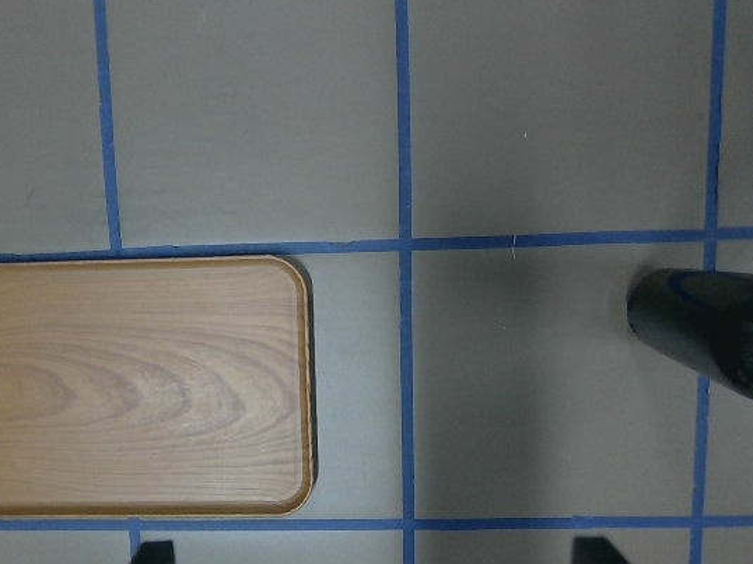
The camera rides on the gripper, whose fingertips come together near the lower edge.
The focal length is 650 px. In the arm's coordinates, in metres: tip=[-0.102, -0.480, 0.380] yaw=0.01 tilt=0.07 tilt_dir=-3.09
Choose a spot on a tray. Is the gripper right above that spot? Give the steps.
Tray: at (126, 388)
Spot straight below the gripper: (365, 340)
Error right in the image ≈ -0.204 m
Error up in the image ≈ -0.042 m
Image right, in the arm's axes = (cos(yaw), sin(yaw)) = (cos(0.01), sin(0.01)) = (1.000, 0.010)
Image up, in the arm's axes = (-sin(yaw), cos(yaw)) = (-0.010, 1.000)
Move = error right · image right + error up · image up = -0.204 · (1.000, 0.010) + (-0.042) · (-0.010, 1.000) = (-0.204, -0.044) m
Goal = tip + move = (-0.102, -0.480) + (-0.204, -0.044) = (-0.306, -0.524) m
Distance to move = √((-0.204)² + (-0.044)²) = 0.209 m
Lined up (within 0.02 m)? 0.209 ≥ 0.02, so no
